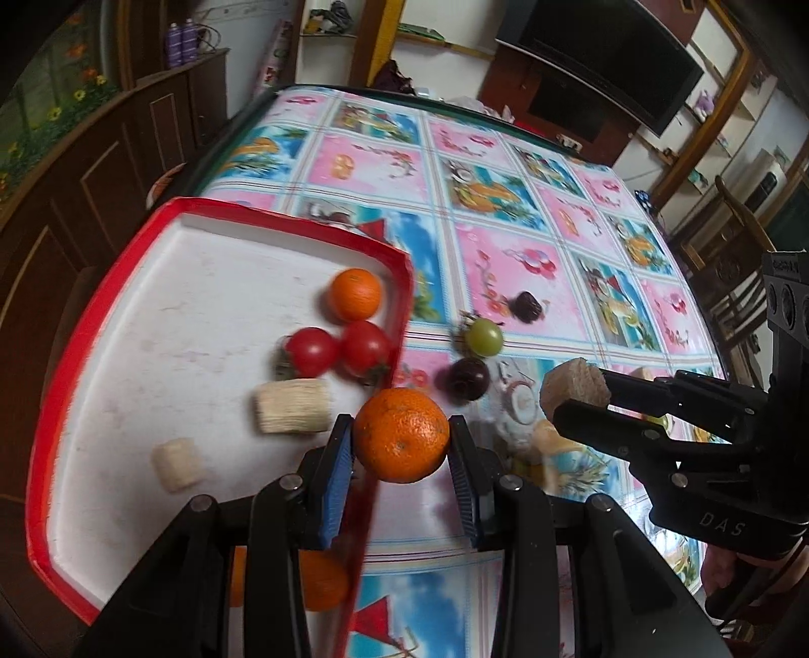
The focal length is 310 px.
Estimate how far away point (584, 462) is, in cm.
19.5
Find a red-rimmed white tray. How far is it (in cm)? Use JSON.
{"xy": [170, 350], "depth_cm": 15.6}
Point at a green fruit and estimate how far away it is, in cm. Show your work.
Pixel: (484, 336)
Endpoints: (469, 326), (501, 350)
Apparent size = sqrt((501 - 469)^2 + (350 - 326)^2) = 40 px
Physical size: about 2.8 cm
Distance from the camera = focal length * physical size / apparent size = 310 * 2.8 / 40 = 21.7 cm
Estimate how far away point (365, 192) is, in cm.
28.0
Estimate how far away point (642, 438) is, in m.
0.09
